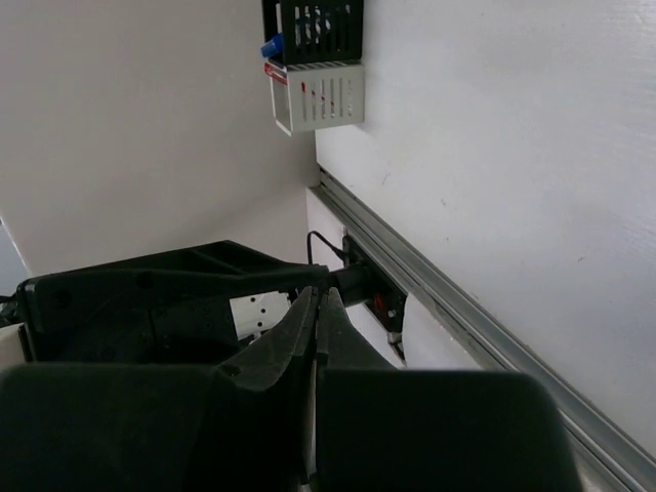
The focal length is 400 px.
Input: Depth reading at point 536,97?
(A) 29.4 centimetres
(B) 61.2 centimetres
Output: (A)
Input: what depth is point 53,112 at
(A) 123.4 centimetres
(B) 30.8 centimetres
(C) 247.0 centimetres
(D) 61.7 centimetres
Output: (D)
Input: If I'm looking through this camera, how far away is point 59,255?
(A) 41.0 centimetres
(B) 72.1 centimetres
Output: (B)
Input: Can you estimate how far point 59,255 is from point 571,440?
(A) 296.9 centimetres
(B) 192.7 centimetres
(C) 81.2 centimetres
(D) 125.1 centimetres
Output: (C)
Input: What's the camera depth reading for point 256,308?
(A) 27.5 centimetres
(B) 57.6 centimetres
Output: (B)
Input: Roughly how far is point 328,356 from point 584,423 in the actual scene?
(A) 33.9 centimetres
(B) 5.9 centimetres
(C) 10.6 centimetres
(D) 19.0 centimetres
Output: (A)
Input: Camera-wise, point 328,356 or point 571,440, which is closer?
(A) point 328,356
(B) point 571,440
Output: (A)
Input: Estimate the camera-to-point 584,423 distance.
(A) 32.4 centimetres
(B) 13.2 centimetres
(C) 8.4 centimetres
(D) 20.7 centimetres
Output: (A)
